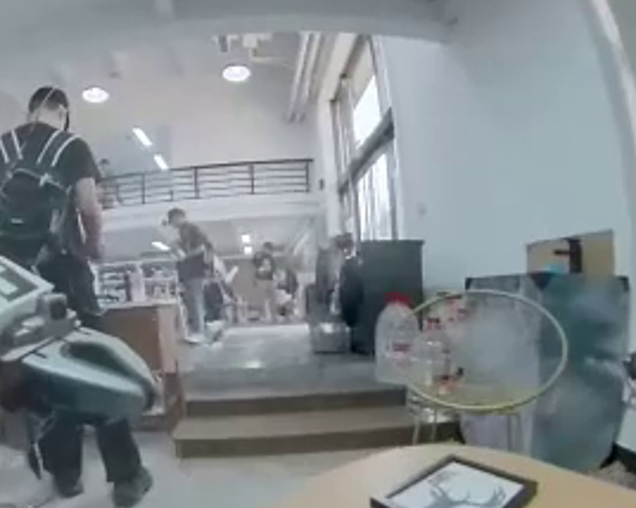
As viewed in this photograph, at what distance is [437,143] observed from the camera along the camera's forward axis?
10.335 ft

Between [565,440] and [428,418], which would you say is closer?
[565,440]

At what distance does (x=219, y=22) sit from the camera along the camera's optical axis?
2.412 m

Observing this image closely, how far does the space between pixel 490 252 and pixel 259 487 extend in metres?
2.076

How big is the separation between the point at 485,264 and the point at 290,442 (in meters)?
1.783

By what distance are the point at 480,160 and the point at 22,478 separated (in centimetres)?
331.0

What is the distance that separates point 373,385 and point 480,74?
2220mm

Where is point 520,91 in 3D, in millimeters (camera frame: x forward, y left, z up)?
(2080, -1211, 999)

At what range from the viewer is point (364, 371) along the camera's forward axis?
2336 millimetres

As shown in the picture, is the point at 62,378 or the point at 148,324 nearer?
the point at 62,378

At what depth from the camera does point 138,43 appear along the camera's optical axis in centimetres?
235.7

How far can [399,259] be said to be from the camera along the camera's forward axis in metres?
2.779

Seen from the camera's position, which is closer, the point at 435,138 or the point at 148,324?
the point at 148,324

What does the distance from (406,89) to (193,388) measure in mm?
3413

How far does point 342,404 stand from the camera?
1.936m

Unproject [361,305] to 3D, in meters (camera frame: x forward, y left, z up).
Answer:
(2.690, -0.332, -0.371)

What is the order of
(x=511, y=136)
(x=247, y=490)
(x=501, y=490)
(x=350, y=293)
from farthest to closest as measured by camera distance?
(x=350, y=293), (x=511, y=136), (x=247, y=490), (x=501, y=490)

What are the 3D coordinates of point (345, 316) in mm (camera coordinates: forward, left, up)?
(2706, -213, -466)

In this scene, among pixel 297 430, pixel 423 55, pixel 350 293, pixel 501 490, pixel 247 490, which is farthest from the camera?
pixel 423 55

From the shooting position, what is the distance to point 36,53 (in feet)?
7.010

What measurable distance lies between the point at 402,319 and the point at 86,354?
2.043m

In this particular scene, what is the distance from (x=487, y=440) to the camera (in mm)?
1413

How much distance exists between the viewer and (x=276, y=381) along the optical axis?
2.158 meters
